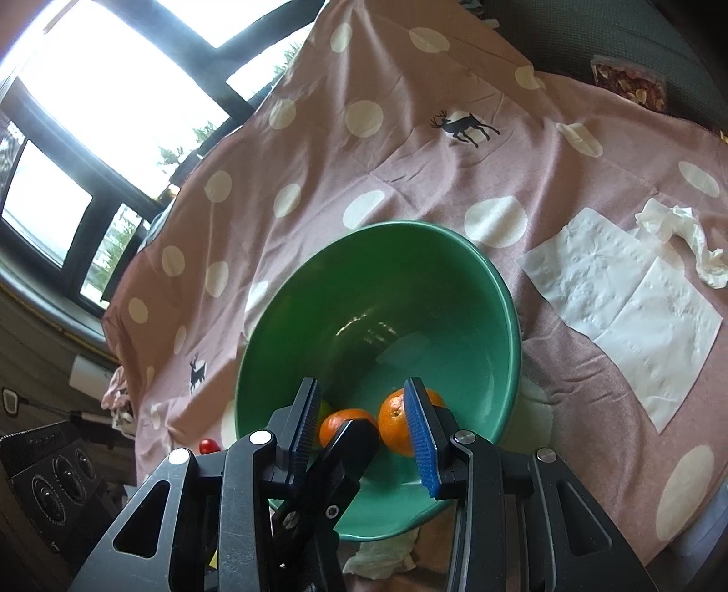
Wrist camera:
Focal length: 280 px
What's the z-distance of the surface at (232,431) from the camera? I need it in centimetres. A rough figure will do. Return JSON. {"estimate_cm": 31}
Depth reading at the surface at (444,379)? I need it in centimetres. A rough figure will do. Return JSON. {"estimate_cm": 19}
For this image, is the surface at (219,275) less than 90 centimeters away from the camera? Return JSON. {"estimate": true}
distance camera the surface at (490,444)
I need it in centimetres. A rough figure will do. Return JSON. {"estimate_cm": 7}
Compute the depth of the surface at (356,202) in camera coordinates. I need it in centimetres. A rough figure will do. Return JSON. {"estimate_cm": 37}
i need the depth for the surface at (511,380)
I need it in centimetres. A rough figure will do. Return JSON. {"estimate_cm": 10}
